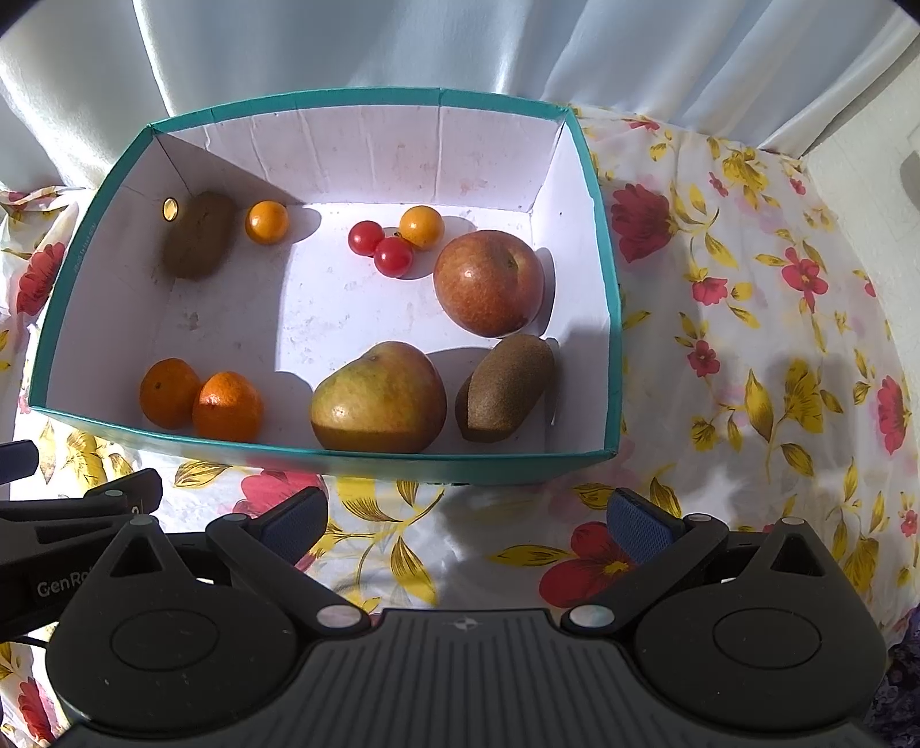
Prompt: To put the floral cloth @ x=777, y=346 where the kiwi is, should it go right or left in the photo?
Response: Left.

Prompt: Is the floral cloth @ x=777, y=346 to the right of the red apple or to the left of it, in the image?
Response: Right.

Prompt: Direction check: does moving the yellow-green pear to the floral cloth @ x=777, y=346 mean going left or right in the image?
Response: Right.

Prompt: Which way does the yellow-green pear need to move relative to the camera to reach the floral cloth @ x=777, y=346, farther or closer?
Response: Farther.

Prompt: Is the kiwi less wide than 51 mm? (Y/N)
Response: Y.

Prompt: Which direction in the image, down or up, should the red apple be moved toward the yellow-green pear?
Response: Down.

